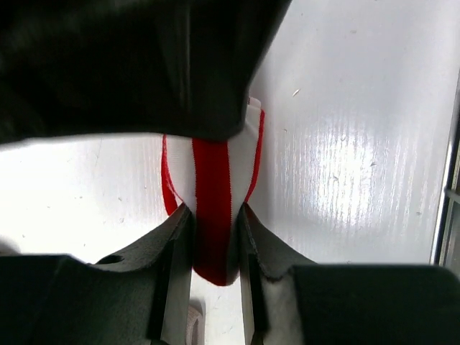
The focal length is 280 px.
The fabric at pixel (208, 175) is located 1.3 in from the end effector's fingertips.
